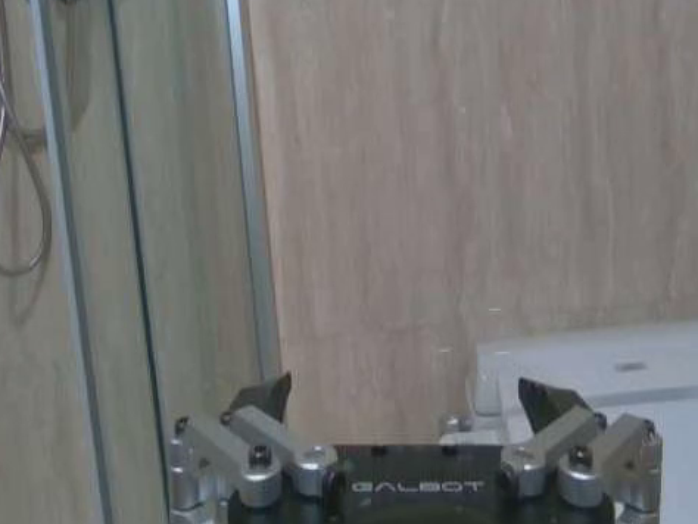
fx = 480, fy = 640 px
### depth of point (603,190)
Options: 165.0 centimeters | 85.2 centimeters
85.2 centimeters

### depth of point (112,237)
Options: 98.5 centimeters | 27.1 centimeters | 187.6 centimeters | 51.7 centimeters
51.7 centimeters

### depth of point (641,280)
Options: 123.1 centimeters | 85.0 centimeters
85.0 centimeters

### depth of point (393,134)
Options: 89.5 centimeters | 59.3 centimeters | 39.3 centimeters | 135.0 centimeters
89.5 centimeters

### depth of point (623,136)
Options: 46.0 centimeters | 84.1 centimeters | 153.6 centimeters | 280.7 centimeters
84.1 centimeters

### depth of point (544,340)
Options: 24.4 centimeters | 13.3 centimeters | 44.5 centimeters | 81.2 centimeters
81.2 centimeters

